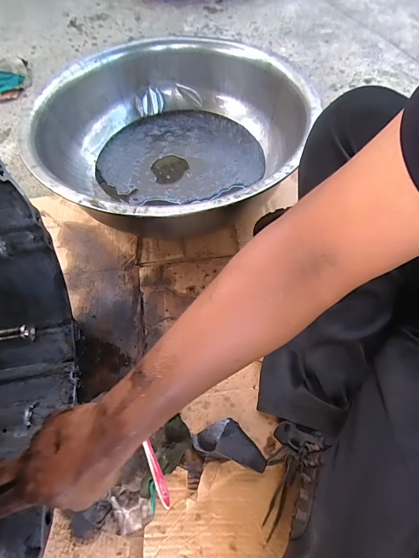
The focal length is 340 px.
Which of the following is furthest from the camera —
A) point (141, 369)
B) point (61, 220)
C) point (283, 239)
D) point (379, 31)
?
point (379, 31)

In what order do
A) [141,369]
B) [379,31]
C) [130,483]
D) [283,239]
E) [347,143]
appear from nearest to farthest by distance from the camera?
[283,239]
[141,369]
[347,143]
[130,483]
[379,31]

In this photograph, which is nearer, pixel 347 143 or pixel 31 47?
pixel 347 143

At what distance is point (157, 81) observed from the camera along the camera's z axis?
75.0 cm

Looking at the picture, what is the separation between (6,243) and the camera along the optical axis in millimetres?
461

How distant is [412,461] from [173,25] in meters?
1.208

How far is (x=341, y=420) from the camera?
388mm

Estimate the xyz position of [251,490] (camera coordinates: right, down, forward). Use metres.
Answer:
(0.054, 0.272, 0.431)

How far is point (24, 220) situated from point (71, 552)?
41.5 centimetres

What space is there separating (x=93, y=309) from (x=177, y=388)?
32.3 centimetres

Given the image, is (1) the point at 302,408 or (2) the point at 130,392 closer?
(2) the point at 130,392

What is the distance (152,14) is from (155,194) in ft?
2.455

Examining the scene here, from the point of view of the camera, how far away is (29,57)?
0.951 m

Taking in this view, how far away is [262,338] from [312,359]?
174mm

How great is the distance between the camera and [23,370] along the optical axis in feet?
1.635

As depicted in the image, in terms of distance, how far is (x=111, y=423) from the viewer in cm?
28.6

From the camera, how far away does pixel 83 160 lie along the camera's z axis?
69.1 centimetres

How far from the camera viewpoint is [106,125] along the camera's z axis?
73.8 centimetres

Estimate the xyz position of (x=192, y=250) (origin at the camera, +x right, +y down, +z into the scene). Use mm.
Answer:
(-31, -51, 609)

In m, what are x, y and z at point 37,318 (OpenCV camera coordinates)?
(-0.268, 0.062, 0.524)

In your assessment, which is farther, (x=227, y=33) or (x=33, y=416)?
(x=227, y=33)

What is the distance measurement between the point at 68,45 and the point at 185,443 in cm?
111.1

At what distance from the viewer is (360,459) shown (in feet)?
1.022
